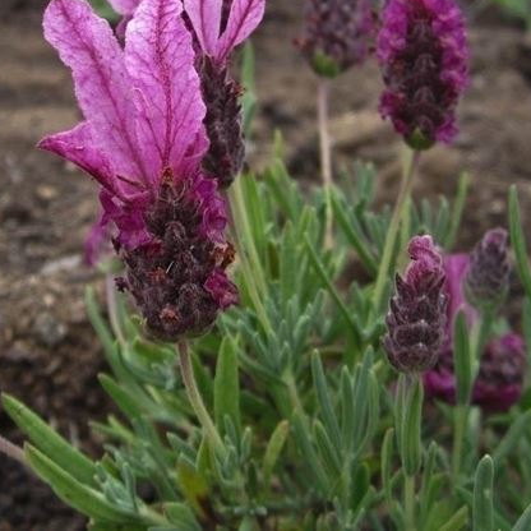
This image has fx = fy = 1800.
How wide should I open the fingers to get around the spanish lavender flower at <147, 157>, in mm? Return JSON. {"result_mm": 24}
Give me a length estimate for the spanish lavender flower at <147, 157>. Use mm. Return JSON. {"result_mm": 51}
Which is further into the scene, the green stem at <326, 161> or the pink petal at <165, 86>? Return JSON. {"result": "green stem"}
